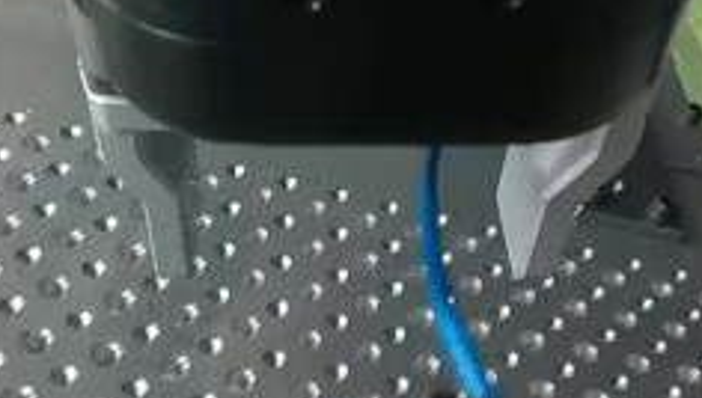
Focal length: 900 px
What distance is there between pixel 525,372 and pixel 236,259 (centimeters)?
approximately 10.2 cm
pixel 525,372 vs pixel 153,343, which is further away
pixel 525,372
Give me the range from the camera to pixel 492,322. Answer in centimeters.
approximately 31.4 cm
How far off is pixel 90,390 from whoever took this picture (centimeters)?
approximately 24.5 cm
